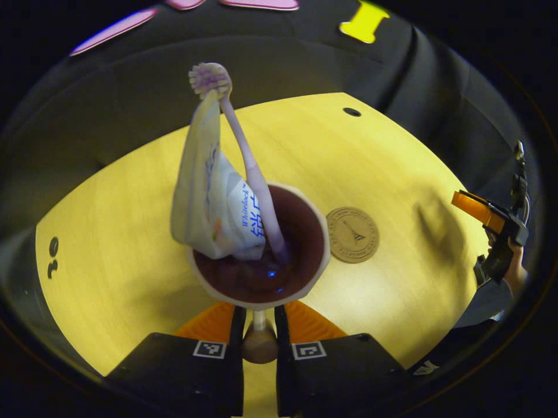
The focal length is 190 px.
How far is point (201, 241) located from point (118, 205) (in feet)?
0.974

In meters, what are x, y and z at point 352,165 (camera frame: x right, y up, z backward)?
(0.135, 0.091, -0.314)

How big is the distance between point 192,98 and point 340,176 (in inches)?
12.07

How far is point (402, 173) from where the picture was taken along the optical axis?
311 millimetres

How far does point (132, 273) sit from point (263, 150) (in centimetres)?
30.8

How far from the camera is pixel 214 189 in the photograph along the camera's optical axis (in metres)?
0.065

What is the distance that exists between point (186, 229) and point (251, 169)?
0.055m

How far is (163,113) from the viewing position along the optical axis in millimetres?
243

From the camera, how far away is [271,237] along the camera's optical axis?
107 millimetres

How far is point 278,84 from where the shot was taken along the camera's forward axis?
1.081ft

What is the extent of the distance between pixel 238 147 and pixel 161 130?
166 mm

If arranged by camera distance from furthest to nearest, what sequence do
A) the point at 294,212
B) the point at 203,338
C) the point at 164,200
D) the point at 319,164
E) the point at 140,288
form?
the point at 319,164 → the point at 164,200 → the point at 140,288 → the point at 294,212 → the point at 203,338

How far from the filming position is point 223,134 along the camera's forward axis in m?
0.320

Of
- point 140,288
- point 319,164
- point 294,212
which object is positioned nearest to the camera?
point 294,212

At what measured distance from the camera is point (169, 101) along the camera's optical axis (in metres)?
0.226

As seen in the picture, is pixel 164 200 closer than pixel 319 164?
Yes

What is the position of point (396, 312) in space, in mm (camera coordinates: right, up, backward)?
(175, -165, -189)

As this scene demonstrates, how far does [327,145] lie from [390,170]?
0.455 ft

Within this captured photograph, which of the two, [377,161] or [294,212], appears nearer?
[294,212]

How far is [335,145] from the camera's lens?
33.8cm

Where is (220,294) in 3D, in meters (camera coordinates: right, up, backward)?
(-0.028, -0.048, -0.080)

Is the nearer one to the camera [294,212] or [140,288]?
[294,212]

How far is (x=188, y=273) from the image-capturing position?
0.665 ft
